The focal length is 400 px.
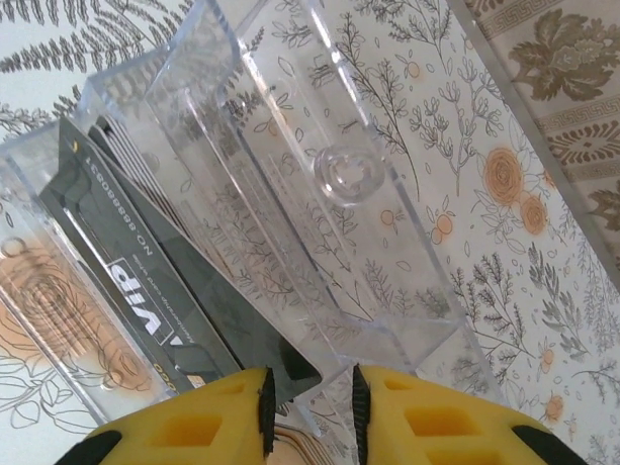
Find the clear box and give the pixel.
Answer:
(318, 194)

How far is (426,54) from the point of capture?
23.8 centimetres

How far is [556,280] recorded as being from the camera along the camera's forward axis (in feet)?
0.961

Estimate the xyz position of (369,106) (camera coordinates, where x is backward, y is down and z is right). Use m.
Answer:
(-0.217, -0.069, 0.033)

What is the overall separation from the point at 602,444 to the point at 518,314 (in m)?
0.153

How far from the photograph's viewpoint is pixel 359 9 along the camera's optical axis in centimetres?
21.6

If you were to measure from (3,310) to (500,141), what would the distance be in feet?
0.937

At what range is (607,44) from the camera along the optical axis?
246 millimetres

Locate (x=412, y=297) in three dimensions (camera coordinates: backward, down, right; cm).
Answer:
(-22.7, 3.8, 5.9)

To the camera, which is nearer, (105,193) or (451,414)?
(451,414)

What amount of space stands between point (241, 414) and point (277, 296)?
12.1 cm

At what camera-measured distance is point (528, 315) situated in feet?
0.906

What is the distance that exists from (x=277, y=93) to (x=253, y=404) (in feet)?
0.512

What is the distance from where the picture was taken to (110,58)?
0.158 metres

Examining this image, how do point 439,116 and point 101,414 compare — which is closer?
point 101,414

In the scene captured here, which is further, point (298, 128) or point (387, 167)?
point (387, 167)

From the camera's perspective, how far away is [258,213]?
0.608 ft

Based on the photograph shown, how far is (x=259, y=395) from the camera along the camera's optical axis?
0.075 meters
